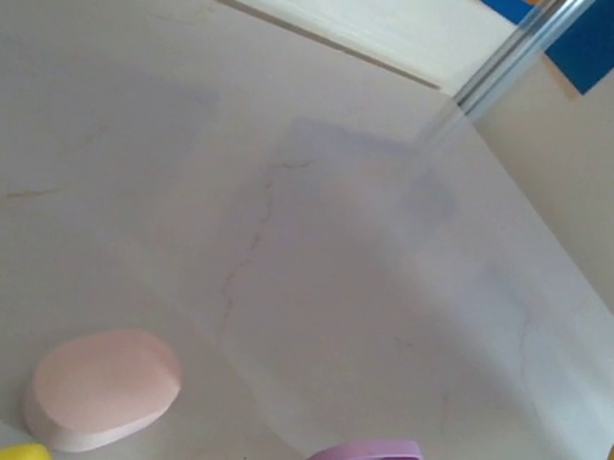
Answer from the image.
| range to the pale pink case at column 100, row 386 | 0.206 metres |
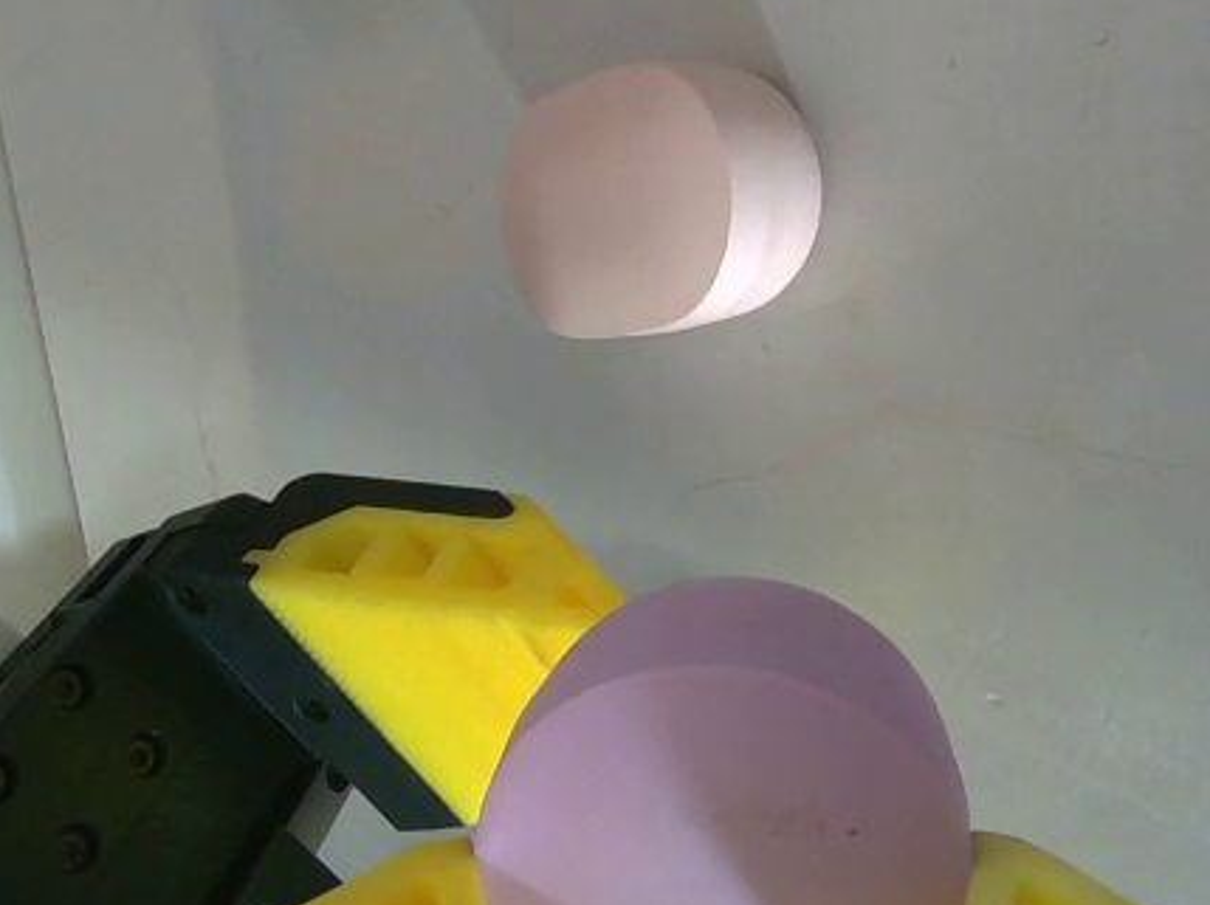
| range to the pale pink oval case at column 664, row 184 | 0.161 metres |
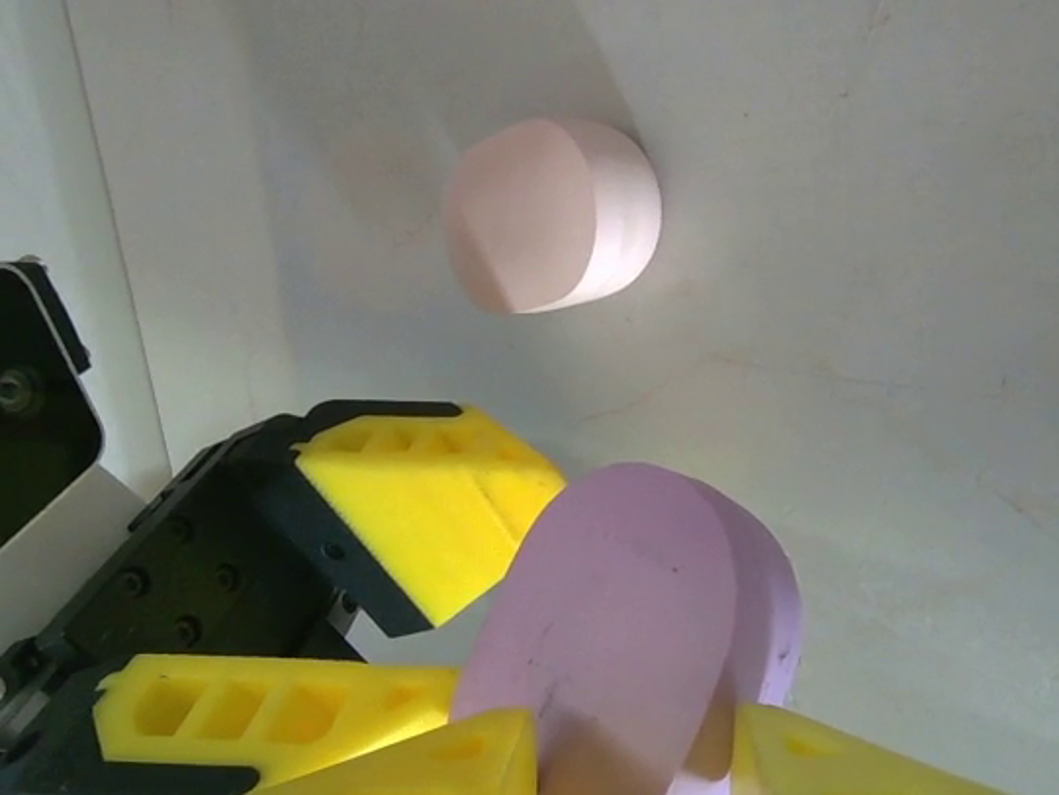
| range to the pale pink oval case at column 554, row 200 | 0.161 metres |
